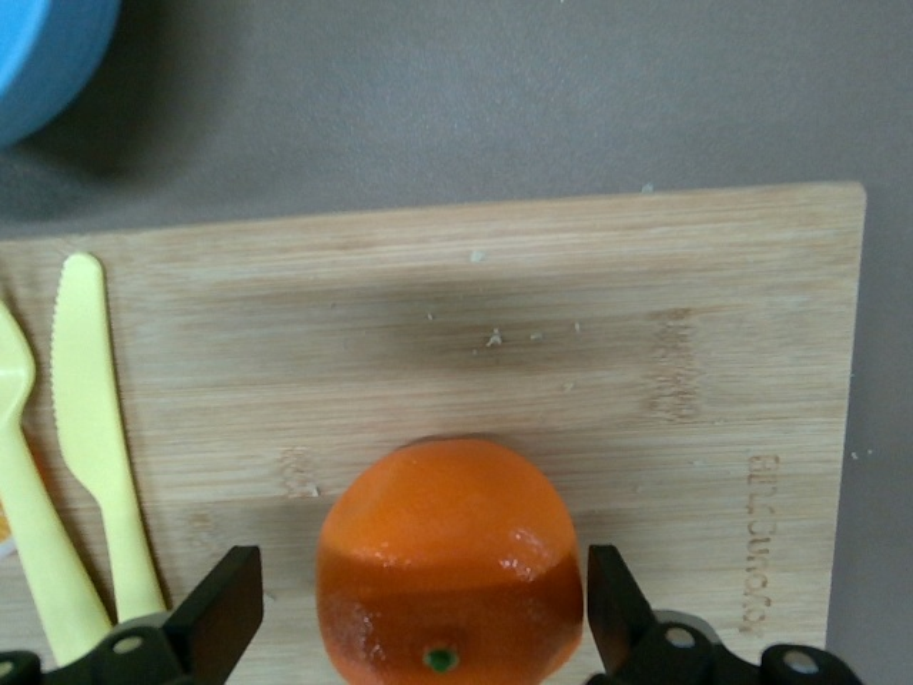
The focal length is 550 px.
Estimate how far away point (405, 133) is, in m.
0.17
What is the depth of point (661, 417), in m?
0.17
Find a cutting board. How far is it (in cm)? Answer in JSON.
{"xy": [651, 343], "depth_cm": 17.0}
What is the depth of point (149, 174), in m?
0.17
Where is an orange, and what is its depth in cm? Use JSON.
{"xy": [448, 570], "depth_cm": 13.1}
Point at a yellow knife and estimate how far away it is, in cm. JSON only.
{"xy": [87, 410], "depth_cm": 17.6}
